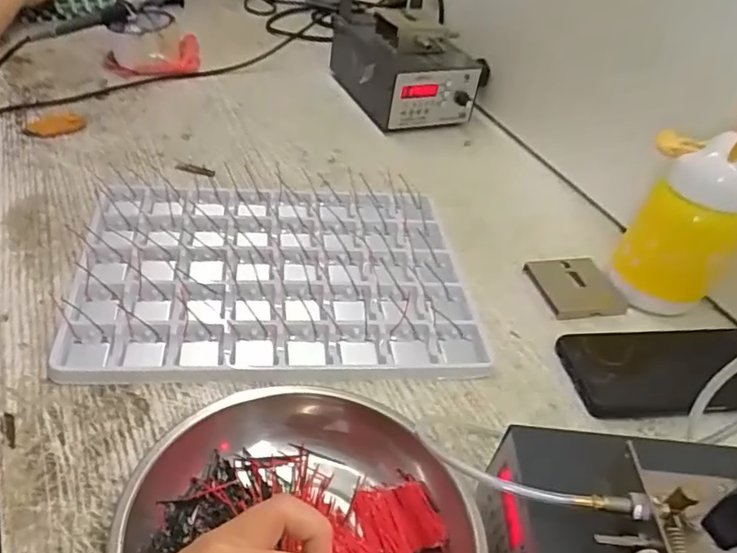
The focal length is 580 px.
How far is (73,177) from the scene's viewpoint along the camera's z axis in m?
0.556

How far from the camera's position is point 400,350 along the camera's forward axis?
44.2 centimetres

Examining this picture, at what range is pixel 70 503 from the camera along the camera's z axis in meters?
0.307

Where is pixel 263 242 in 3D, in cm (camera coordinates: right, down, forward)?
(-9.3, -2.7, 51.2)

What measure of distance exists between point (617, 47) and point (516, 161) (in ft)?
0.450

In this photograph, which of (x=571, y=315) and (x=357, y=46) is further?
(x=357, y=46)

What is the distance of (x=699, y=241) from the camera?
47.7 centimetres

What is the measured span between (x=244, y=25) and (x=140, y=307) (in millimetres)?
623

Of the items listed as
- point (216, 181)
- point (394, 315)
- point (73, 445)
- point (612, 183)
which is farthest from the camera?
point (612, 183)

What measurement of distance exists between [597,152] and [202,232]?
49.7 centimetres

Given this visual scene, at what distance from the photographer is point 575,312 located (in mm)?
499

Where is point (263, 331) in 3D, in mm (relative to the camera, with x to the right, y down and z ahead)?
(-79, 43, 428)

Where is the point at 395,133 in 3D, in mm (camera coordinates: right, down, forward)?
(27, -159, 709)

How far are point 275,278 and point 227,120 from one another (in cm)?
29.7

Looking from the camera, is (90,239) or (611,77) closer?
(90,239)

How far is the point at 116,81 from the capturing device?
72.1 cm

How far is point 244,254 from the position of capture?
1.626 ft

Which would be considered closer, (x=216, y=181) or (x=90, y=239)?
(x=90, y=239)

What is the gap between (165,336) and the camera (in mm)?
413

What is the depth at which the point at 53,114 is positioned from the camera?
63.0cm

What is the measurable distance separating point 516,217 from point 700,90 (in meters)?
0.259

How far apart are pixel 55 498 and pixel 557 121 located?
65.9cm

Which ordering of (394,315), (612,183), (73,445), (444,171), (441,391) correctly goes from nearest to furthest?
(73,445)
(441,391)
(394,315)
(444,171)
(612,183)
